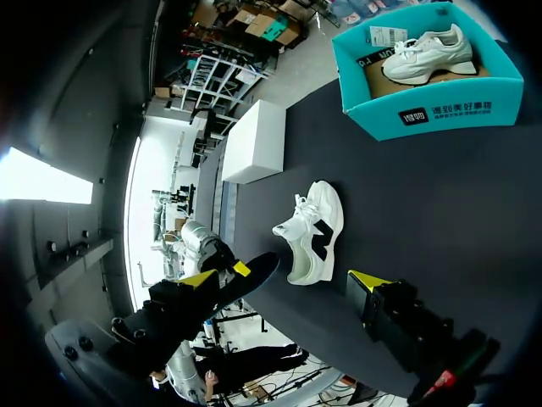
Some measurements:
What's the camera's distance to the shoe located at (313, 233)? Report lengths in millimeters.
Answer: 438 mm.
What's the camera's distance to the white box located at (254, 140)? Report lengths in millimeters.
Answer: 630 mm.
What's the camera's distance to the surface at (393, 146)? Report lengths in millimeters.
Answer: 351 mm.
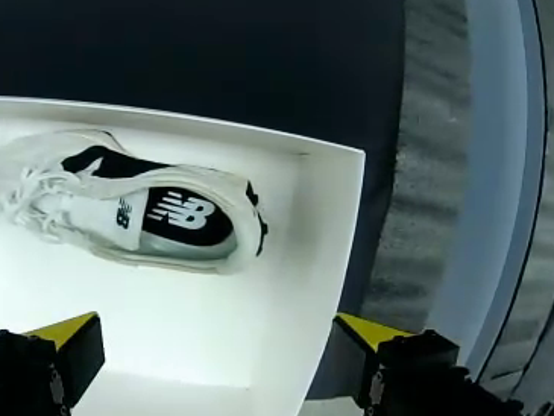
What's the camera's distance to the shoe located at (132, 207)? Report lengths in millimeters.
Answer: 230 mm.
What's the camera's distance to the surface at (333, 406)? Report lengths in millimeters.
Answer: 413 mm.
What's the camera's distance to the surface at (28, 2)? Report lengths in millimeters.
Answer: 242 mm.
